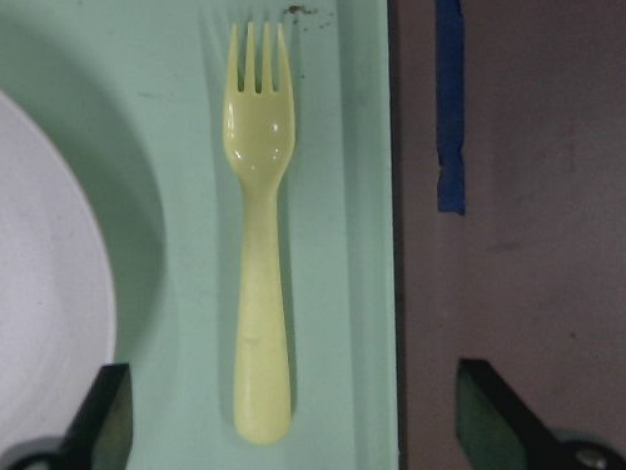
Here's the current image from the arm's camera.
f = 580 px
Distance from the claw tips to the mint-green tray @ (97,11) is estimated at 13.6 cm.
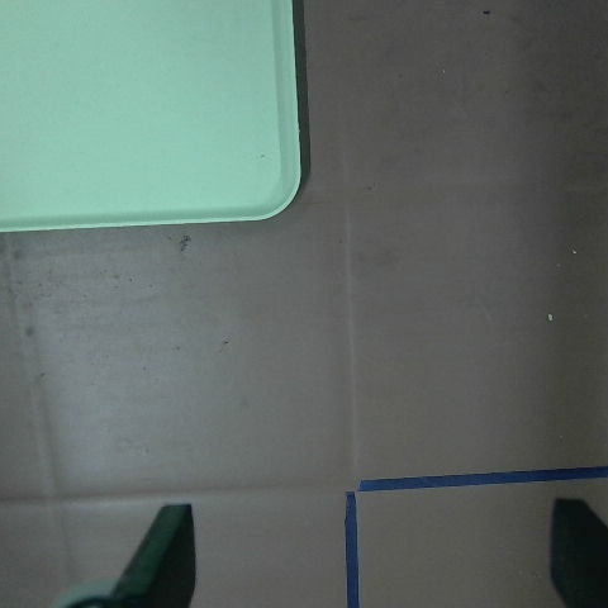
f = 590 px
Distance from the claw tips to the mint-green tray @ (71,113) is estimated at 36.6 cm.
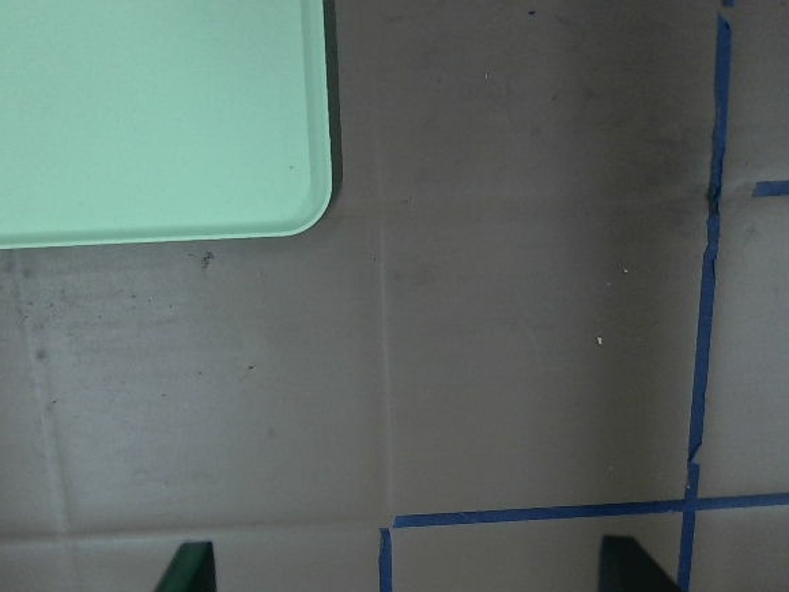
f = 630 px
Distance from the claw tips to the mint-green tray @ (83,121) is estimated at 36.6 cm.
